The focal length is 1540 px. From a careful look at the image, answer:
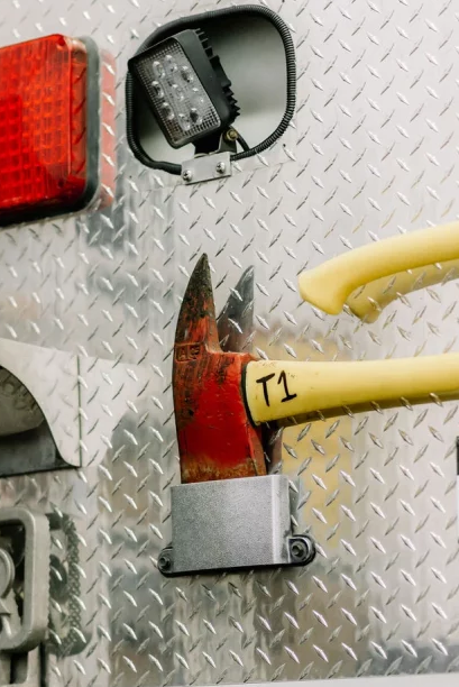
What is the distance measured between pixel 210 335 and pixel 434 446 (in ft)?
1.44

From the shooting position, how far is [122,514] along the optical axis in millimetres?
2669

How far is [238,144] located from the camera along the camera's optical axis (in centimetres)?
273

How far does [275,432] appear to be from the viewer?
2.55 metres

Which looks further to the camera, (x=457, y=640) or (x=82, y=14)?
(x=82, y=14)

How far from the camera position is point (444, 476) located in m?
2.39

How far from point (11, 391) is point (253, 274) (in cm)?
49

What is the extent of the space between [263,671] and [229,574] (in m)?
0.17

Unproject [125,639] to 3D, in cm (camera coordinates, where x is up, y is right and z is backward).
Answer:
(-50, -18, -262)

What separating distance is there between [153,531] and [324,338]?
45 cm

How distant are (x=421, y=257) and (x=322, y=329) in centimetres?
22

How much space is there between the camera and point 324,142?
2.63 m

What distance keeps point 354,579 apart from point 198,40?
3.22ft

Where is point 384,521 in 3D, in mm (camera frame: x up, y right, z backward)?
(-279, 243, -2418)

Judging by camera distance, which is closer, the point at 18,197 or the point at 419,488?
the point at 419,488

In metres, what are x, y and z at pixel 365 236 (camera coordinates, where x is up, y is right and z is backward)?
(0.18, 0.22, -2.54)

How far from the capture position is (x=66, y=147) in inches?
110

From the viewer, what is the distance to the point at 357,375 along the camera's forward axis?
242 centimetres

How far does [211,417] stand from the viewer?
8.35 feet

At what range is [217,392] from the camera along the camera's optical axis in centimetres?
254
